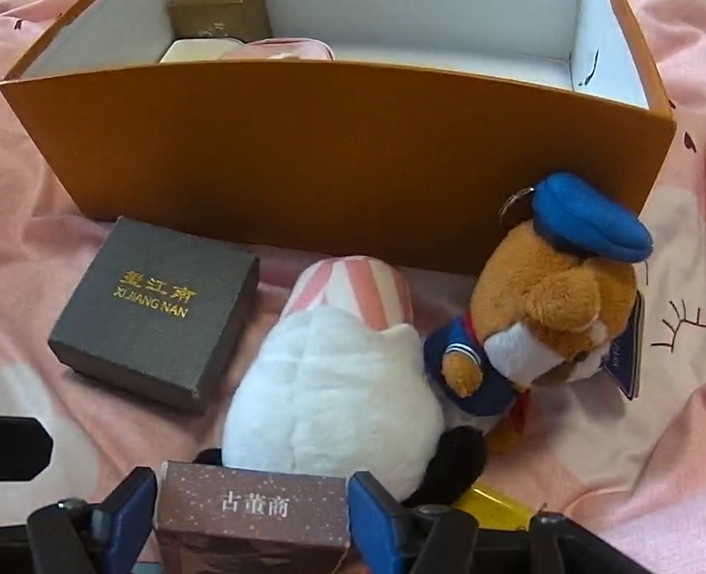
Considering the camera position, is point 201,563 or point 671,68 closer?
point 201,563

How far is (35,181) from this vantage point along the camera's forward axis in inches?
11.81

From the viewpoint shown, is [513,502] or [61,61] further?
[61,61]

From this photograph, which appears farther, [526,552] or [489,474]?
[489,474]

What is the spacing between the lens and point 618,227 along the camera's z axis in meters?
0.171

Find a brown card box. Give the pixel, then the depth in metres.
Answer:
(255, 539), 0.124 metres

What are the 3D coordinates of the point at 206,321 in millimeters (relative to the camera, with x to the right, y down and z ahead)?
(-62, 14, 223)

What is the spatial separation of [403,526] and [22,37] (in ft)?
1.554

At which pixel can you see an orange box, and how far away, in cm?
(336, 155), 22.3 cm

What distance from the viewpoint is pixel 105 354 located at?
0.206m

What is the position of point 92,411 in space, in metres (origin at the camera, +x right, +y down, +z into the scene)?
(-0.111, 0.052, 0.209)

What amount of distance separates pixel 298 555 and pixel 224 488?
0.027 m

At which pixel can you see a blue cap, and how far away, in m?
(589, 217), 0.172 m

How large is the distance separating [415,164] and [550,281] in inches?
2.99

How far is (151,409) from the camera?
0.728ft

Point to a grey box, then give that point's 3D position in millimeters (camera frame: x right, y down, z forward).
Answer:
(155, 315), at (-83, 11, 219)

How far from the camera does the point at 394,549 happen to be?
0.309 feet

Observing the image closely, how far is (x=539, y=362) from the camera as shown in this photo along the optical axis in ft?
0.607

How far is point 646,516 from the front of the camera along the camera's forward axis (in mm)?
189

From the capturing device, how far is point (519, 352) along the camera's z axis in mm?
186

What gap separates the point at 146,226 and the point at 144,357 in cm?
7.0
